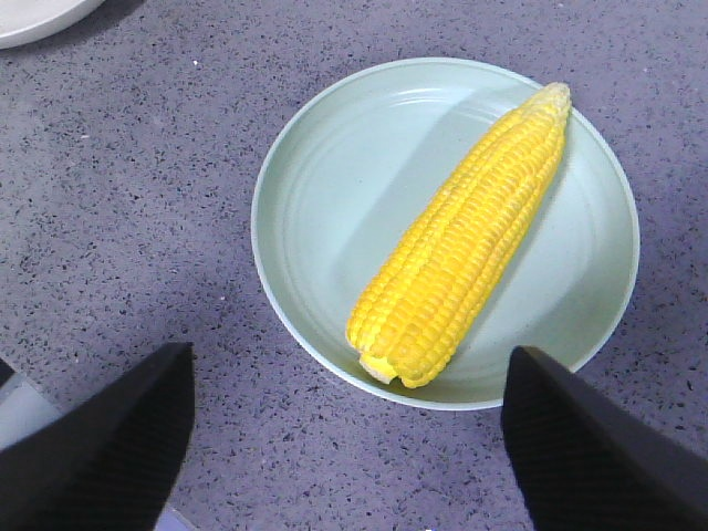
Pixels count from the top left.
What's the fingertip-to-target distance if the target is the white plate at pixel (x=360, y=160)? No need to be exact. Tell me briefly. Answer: I estimate 21 cm.
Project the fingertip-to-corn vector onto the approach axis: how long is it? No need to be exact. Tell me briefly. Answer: I'd say 11 cm.
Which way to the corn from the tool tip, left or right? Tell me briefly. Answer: Right!
